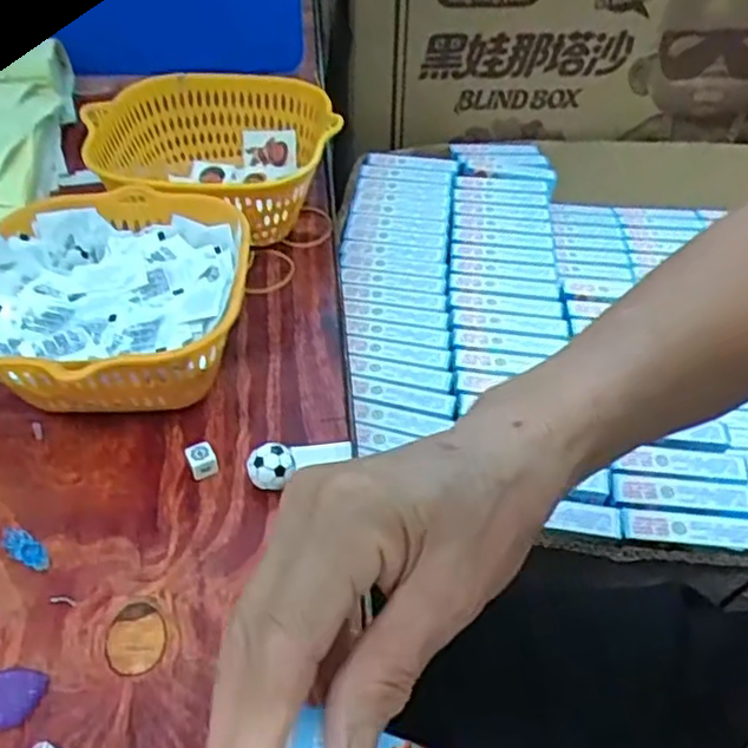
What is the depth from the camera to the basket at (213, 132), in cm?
50.0
